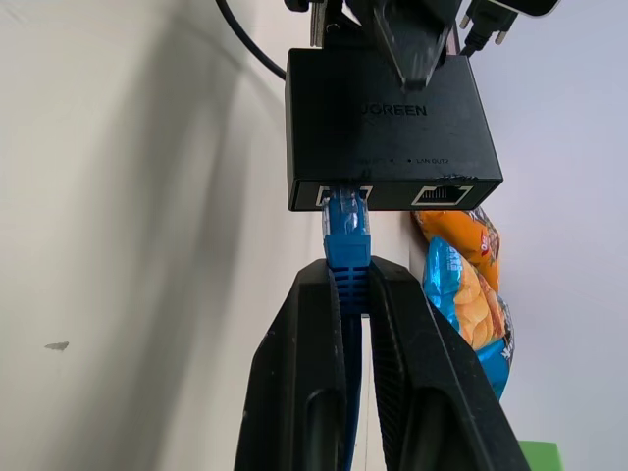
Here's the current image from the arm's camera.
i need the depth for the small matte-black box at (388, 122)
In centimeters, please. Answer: 10.4 cm
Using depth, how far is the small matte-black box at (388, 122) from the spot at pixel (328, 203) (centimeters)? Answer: 2.8 cm
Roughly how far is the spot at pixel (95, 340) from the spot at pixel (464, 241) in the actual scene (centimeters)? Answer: 44.7 cm
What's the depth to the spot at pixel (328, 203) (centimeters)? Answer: 10.0 cm
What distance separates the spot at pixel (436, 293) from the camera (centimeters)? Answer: 41.0 cm
